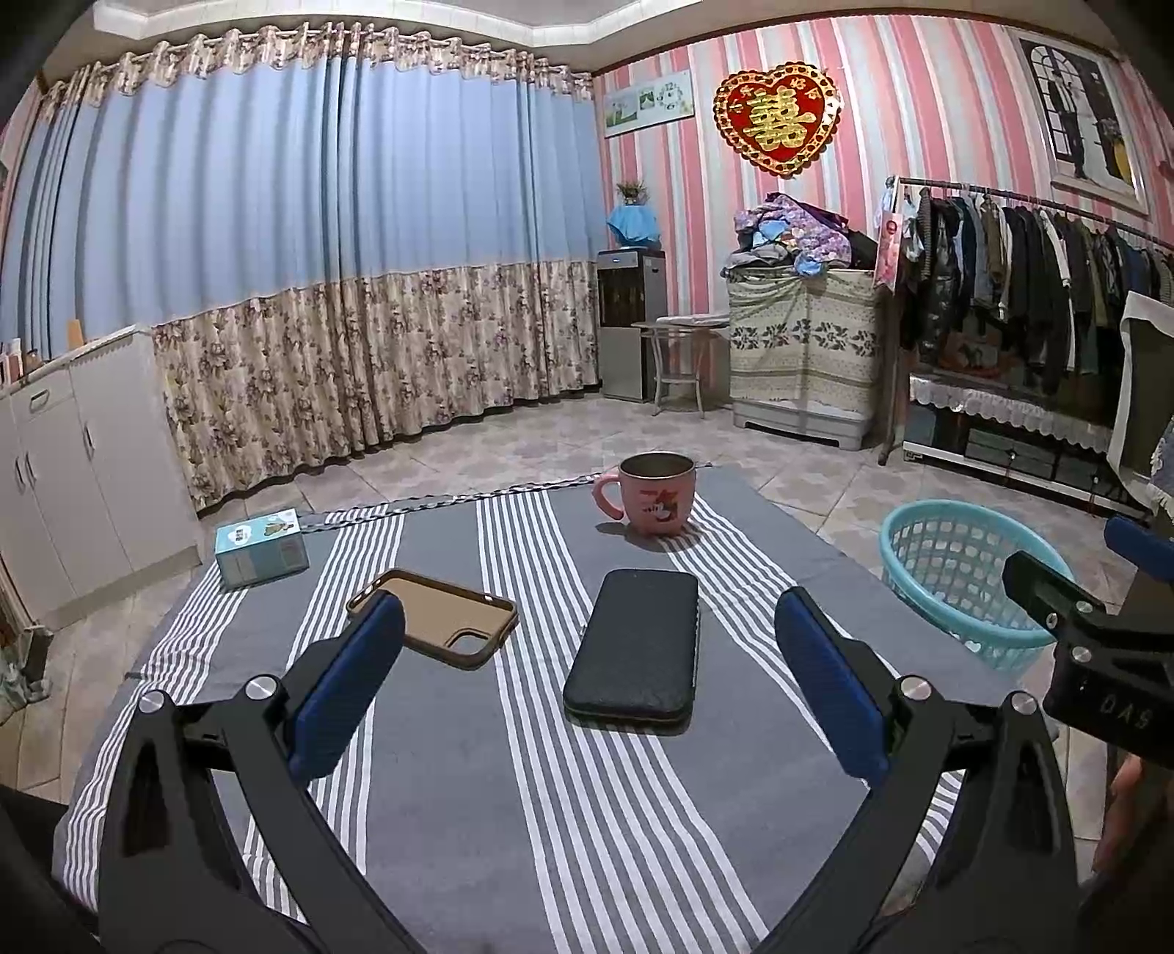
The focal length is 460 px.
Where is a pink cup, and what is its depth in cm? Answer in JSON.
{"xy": [652, 500], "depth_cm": 43.7}
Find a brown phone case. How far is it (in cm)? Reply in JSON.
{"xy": [433, 618], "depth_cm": 35.0}
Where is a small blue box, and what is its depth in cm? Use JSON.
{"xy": [259, 547], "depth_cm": 38.5}
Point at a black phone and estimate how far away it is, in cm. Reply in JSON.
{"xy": [635, 650], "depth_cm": 29.2}
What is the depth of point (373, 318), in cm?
216.2
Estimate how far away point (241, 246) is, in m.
1.52
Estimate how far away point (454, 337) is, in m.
2.56
